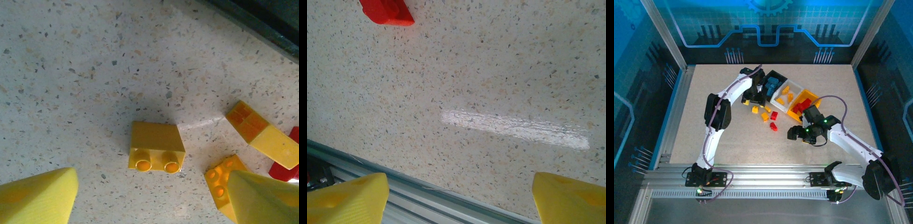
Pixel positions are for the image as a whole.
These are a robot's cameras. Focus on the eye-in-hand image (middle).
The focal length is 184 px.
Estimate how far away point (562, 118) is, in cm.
13.9
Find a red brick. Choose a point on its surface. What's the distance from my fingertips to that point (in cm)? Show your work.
Where the fingertips would meet: at (459, 181), depth: about 9.3 cm
Red brick: at (386, 12), depth: about 14.4 cm
Forward = object depth - fingertip depth = 14.4 - 9.3 = 5.1 cm
Right of the fingertips: about -5.8 cm
Down from the fingertips: about -11.6 cm
Straight-line distance = sqrt(forward^2 + right^2 + down^2) = sqrt(5.1^2 + (-5.8)^2 + (-11.6)^2) = 13.9 cm
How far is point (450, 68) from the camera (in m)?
0.17
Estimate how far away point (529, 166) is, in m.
0.16
